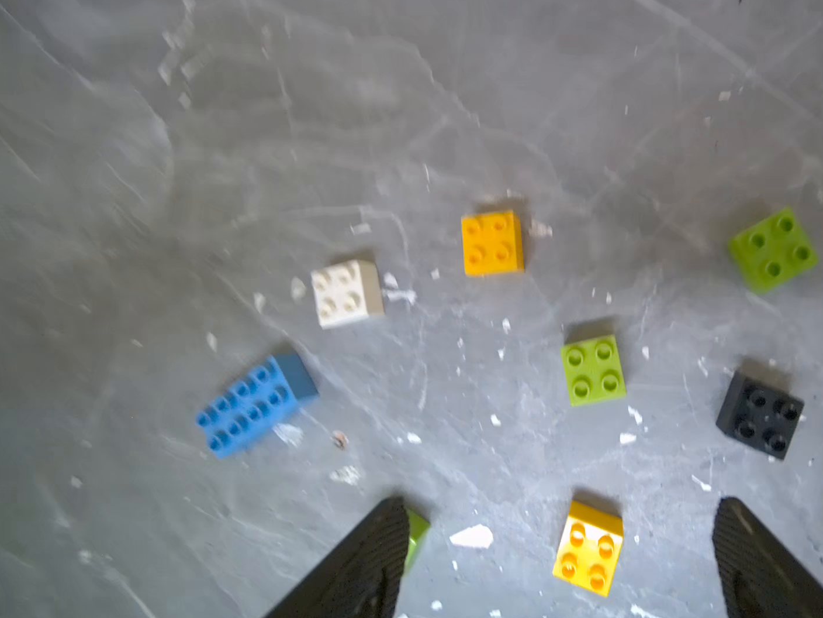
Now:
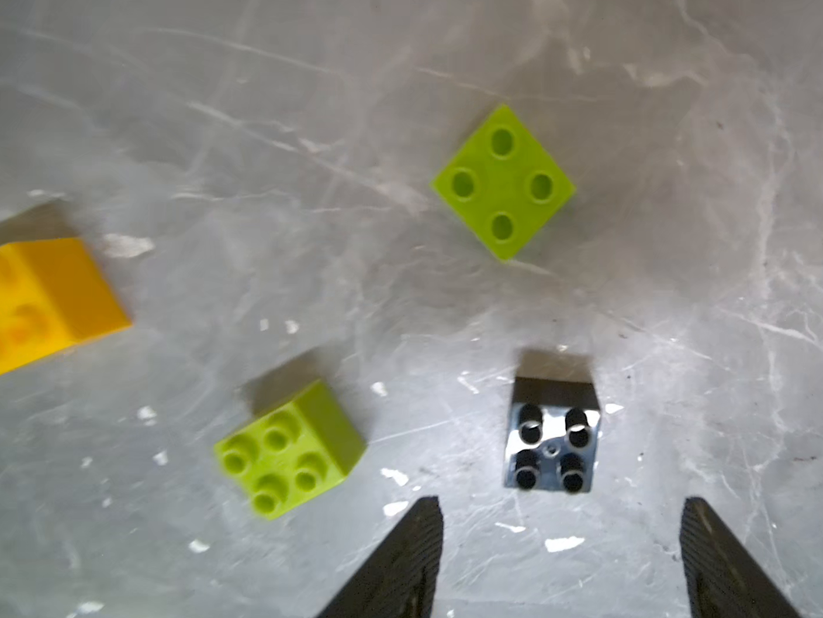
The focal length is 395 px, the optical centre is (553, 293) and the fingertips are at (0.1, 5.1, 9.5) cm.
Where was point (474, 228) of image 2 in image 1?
[753, 267]
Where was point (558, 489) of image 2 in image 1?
[765, 452]
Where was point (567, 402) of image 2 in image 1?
[776, 393]
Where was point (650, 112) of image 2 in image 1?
out of view
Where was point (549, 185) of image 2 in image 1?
[807, 253]
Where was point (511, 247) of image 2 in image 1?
[773, 283]
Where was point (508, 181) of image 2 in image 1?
[784, 245]
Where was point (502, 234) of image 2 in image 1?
[773, 273]
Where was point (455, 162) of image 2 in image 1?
[756, 228]
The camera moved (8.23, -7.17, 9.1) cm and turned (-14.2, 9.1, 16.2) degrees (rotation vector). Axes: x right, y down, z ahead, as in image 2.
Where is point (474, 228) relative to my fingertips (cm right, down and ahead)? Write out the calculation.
Match in image 1: (753, 267)
Lens distortion: small
With the camera's turn undone = (753, 267) rotated by (14.2, -9.1, -16.2) degrees = (661, 124)
Parallax in x = 661 - 474 = 187 px
Pixels from centre = 661 - 553 = 108 px
Depth = (focal length × move right - pixels from centre × move ahead) / parallax = (395 × 8.23 - 108 × 9.1) / 187 = (3250.85 - 982.8) / 187 = 2268.05 / 187 = 12.1 cm
Right of the camera = (x - centre x) × depth / focal length = (474 - 553) × 12.1 / 395 = -2.4 cm
Down from the camera = (y - centre y) × depth / focal length = (228 - 293) × 12.1 / 395 = -2.0 cm
Offset = (right, down, depth) - fingertips = (-2.4, -2.0, 12.1) - (0.1, 5.1, 9.5) = (-2.5, -7.1, 2.6) cm
Between the fingers? no
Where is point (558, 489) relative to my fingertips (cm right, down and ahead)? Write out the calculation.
Match in image 1: (765, 452)
Lens distortion: small
With the camera's turn undone = (765, 452) rotated by (14.2, -9.1, -16.2) degrees = (701, 292)
Parallax in y = 292 - 489 = -197 px
Pixels from centre = 292 - 293 = -1 px
Depth = (focal length × move down - pixels from centre × move ahead) / parallax = (395 × (-7.17) - (-1) × 9.1) / (-197) = (-2832.15 - (-9.1)) / (-197) = -2823.05 / (-197) = 14.3 cm
Right of the camera ≈ 0.2 cm
Down from the camera ≈ 6.6 cm
Offset = (right, down, depth) - fingertips = (0.2, 6.6, 14.3) - (0.1, 5.1, 9.5) = (0.1, 1.5, 4.8) cm
Between the fingers? no
